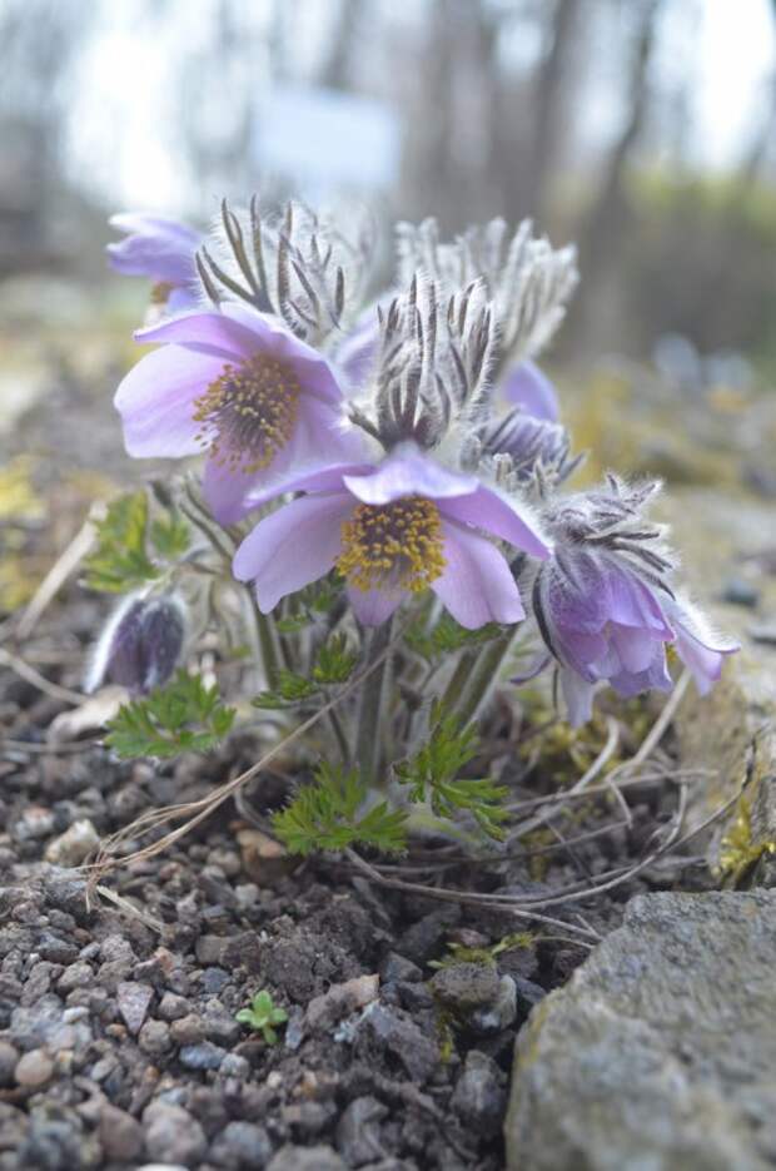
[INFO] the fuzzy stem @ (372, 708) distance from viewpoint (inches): 12.8
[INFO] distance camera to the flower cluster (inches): 11.5
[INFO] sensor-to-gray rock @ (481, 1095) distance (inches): 10.5
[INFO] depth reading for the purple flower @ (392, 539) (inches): 11.4
